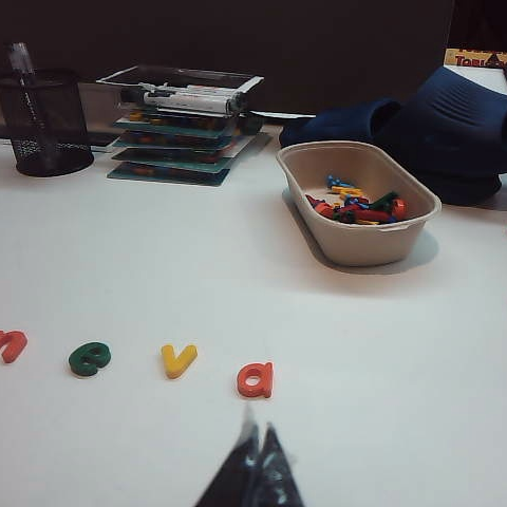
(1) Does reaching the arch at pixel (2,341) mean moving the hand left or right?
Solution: For the arch at pixel (2,341), it's left.
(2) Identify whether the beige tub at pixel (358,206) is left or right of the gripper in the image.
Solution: Right for the beige tub at pixel (358,206).
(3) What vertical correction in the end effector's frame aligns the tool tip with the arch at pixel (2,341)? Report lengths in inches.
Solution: The gripper's vertical error to the arch at pixel (2,341), expressed in its own frame, is 5.2 inches down.
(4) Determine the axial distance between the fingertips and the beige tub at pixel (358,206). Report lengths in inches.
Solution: 13.2 inches in the pointing direction.
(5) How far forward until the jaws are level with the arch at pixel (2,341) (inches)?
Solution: Approximately 6.7 inches.
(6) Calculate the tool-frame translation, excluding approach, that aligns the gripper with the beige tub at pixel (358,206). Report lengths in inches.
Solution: The gripper should go 2.0 inches right and 4.4 inches down.
